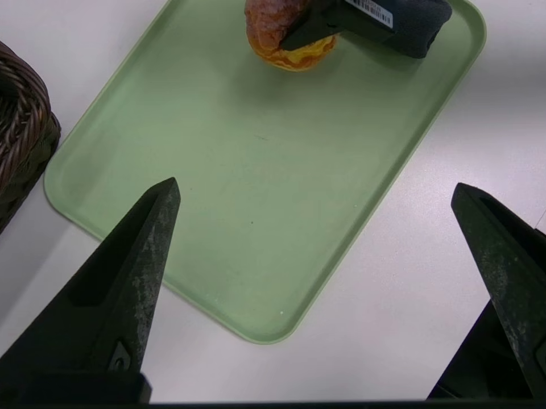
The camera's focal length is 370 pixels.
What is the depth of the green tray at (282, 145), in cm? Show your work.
True size ≈ 27.4 cm
Opposite edges: (147, 30), (386, 190)
Size in pixels = √((386 - 147)² + (190 - 30)²) = 288 px
Depth = focal length · true size / size in pixels = 370 · 27.4 / 288 = 35.2 cm
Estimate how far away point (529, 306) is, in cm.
8.4
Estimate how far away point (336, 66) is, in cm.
35.4
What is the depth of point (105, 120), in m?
0.35
